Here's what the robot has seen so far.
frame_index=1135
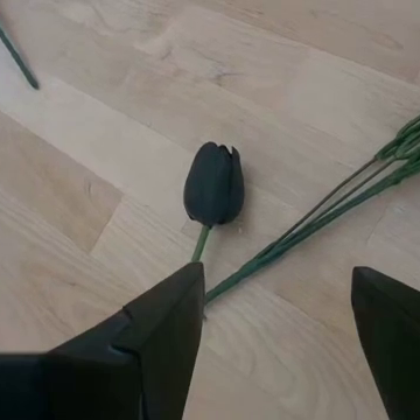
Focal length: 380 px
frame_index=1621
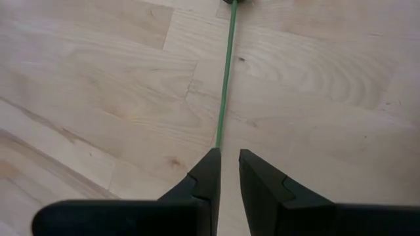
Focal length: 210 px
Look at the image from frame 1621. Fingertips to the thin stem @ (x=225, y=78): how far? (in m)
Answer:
Measured at the fingertips, my distance to the thin stem @ (x=225, y=78) is 0.12 m.
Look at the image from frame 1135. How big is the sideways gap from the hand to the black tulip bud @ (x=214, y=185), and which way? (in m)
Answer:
Lining my fingers up with the black tulip bud @ (x=214, y=185) takes a sideways move of 0.03 m left.
